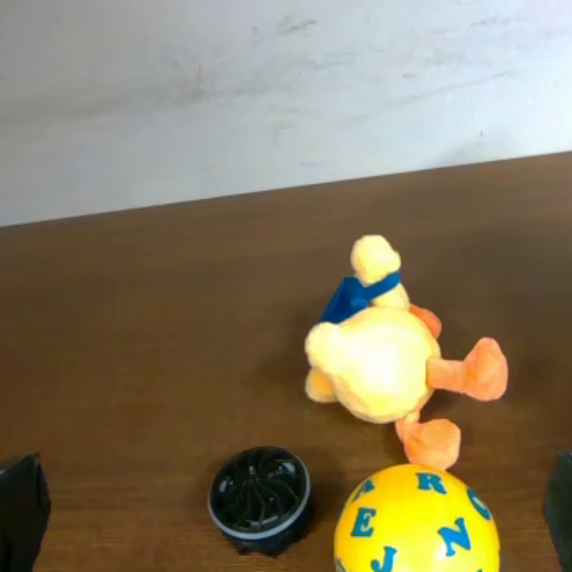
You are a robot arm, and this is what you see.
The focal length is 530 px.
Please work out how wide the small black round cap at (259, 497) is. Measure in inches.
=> 2 inches
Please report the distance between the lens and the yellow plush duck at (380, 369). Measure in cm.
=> 28 centimetres
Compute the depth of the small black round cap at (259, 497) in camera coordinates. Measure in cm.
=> 26 centimetres
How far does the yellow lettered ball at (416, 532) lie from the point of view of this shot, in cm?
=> 21 centimetres
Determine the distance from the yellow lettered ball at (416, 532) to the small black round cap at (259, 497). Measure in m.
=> 0.09 metres
